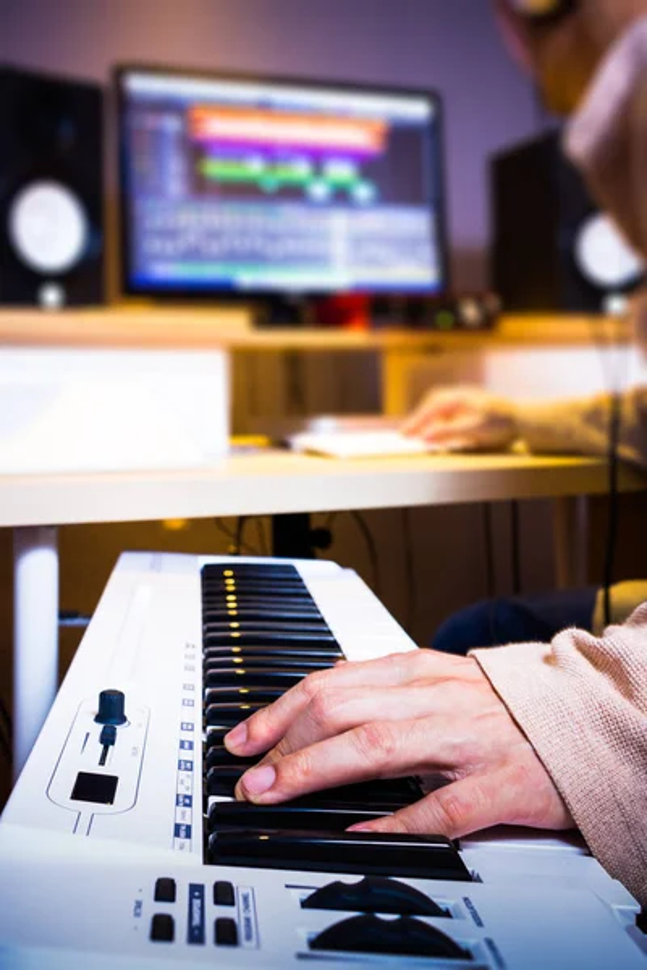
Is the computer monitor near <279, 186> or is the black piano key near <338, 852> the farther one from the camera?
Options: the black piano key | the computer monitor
the computer monitor
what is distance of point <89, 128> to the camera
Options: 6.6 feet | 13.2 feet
6.6 feet
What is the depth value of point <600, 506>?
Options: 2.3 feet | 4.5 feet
4.5 feet
